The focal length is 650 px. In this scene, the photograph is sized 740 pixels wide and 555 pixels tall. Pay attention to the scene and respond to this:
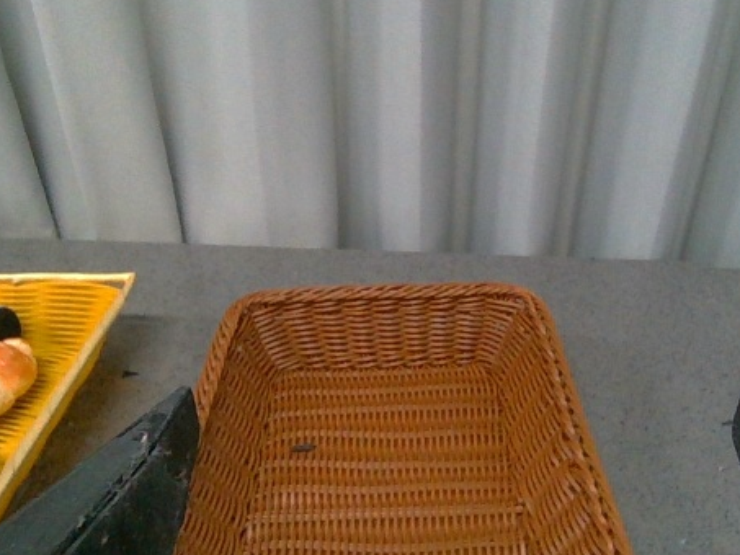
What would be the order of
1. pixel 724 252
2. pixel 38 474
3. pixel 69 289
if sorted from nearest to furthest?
pixel 38 474
pixel 69 289
pixel 724 252

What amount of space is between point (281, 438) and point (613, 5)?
0.477 metres

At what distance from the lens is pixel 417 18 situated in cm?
56.9

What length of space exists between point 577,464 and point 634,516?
0.247ft

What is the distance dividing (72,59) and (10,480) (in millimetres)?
384

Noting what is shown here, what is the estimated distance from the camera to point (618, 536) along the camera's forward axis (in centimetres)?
31.8

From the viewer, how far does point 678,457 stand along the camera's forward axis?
43.9 cm

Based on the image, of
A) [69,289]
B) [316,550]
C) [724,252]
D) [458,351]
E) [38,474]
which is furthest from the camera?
[724,252]

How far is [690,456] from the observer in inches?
17.28

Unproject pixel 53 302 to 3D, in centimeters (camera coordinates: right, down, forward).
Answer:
(-26.5, 2.1, 55.7)

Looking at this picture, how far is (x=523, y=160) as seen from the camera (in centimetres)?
64.1

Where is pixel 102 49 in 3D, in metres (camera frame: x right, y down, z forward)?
(-0.241, -0.206, 0.589)

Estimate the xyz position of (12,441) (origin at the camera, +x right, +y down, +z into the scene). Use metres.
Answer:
(-0.251, 0.115, 0.470)

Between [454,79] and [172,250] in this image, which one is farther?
[172,250]

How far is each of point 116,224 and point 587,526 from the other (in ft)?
1.859

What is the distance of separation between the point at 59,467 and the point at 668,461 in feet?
1.361

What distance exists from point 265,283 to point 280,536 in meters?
0.303

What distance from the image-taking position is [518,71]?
0.602 m

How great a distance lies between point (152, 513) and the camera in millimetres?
86

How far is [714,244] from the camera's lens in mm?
679

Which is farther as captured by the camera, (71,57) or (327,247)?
(327,247)

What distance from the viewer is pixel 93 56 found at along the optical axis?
59.1 centimetres
